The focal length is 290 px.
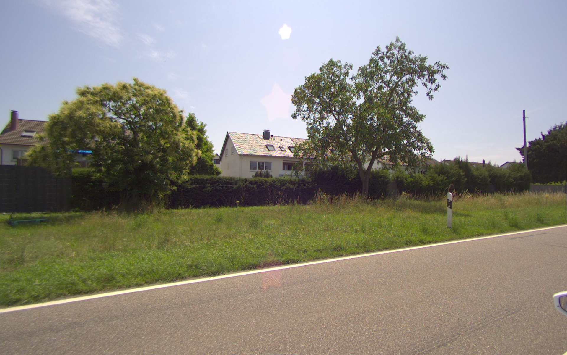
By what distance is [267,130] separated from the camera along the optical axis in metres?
54.8

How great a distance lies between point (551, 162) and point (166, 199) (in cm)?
5512

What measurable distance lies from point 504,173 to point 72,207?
4024cm

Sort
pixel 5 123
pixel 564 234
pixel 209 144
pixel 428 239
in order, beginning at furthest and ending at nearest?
pixel 5 123
pixel 209 144
pixel 564 234
pixel 428 239

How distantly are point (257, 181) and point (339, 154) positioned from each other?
5.62m

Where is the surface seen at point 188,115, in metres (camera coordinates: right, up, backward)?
(-7.54, 4.75, -22.50)

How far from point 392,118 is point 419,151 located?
2.90m

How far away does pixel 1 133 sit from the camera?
117ft

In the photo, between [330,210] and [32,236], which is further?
[330,210]

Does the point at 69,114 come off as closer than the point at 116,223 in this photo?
No

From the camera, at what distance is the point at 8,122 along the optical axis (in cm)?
3749

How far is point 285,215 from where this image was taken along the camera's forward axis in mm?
10471

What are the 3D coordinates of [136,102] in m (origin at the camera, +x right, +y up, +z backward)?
(-5.83, 2.89, -11.41)

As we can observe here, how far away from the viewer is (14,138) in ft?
116

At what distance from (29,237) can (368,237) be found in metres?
7.65

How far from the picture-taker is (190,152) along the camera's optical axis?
1309cm

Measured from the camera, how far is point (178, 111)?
519 inches

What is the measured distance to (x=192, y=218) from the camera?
8.96m

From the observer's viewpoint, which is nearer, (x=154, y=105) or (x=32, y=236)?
(x=32, y=236)

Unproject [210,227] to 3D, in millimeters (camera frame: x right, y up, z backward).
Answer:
(-2112, -1296, -8193)

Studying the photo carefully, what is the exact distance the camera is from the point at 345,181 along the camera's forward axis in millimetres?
21959

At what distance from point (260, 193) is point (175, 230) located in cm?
1102

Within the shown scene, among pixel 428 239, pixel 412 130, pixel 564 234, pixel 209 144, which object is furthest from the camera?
pixel 209 144
